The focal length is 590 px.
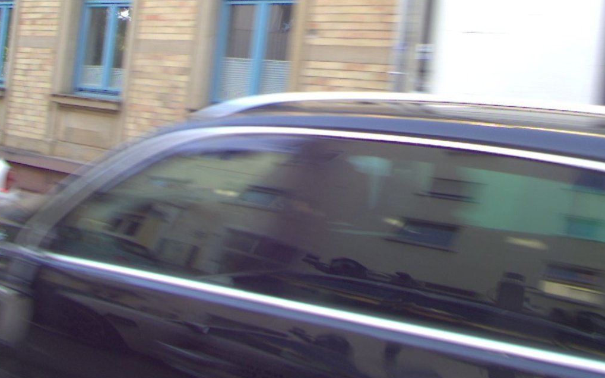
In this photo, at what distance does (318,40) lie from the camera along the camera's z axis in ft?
18.8

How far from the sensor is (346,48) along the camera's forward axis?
5574 millimetres

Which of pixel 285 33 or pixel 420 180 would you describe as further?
pixel 285 33

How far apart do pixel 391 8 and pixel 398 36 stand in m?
0.36

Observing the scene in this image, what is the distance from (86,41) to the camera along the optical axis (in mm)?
7699

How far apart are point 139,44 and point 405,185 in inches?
237

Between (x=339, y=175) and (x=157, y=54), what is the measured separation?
222 inches

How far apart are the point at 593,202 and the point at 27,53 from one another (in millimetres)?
8149

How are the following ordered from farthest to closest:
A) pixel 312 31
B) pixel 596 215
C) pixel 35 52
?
1. pixel 35 52
2. pixel 312 31
3. pixel 596 215

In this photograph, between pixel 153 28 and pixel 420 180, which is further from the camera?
pixel 153 28

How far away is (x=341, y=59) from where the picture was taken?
5.60 m

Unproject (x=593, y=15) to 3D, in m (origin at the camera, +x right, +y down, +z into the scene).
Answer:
(2.29, -1.32, 4.62)

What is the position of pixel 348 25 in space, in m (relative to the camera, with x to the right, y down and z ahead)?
(0.44, -1.51, 5.55)

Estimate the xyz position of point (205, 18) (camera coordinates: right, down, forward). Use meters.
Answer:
(-1.08, -1.84, 6.39)

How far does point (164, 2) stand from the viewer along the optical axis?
667 cm

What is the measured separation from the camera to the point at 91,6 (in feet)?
24.9

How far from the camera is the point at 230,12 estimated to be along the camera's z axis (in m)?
6.60

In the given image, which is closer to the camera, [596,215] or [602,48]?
[596,215]

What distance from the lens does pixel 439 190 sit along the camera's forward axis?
148 centimetres

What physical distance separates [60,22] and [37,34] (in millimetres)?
482

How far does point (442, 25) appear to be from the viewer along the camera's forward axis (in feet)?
16.9

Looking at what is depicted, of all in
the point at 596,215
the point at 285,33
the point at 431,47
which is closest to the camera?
the point at 596,215

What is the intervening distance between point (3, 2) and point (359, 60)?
6035 mm
